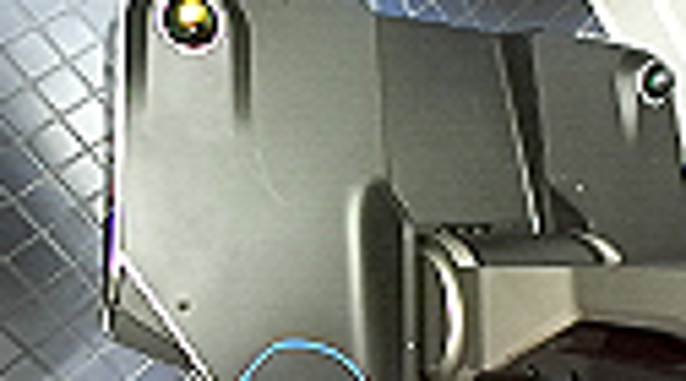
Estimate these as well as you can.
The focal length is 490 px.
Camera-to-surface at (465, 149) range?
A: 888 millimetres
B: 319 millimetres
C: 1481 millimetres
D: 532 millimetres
D
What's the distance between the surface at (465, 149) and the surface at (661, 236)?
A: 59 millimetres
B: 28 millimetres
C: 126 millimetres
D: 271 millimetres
D
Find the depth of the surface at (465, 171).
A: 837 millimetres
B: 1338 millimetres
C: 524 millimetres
C
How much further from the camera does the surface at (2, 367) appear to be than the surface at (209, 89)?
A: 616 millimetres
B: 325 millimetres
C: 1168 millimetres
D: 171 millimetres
D
